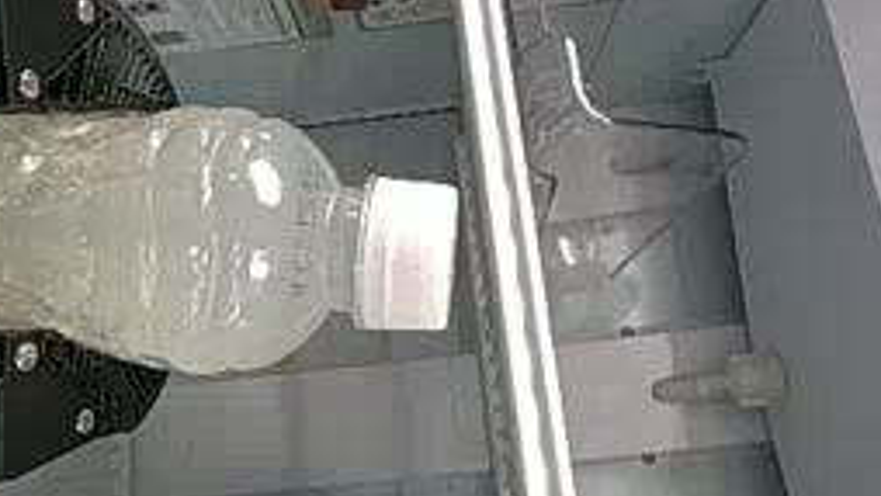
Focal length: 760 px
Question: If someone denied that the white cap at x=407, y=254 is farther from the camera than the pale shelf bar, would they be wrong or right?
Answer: Right.

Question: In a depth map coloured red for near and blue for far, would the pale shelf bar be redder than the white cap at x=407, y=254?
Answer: No.

